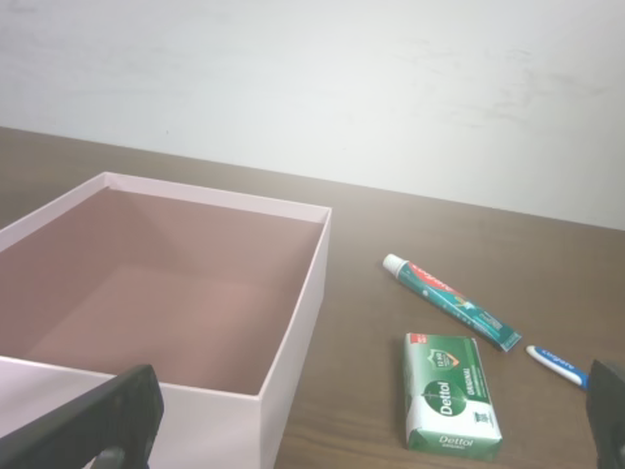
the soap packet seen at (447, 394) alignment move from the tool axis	5.4 centimeters right and 14.0 centimeters down
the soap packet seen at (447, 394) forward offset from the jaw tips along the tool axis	13.6 centimeters
